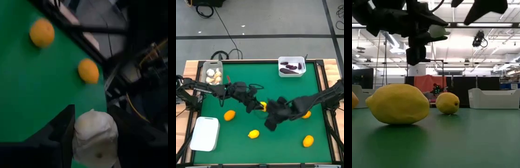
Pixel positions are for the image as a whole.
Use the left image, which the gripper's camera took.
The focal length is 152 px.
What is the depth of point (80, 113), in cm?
39.5
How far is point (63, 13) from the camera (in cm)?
53.2
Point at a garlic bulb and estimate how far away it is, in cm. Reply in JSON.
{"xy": [95, 137], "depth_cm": 8.4}
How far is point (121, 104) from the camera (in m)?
2.586
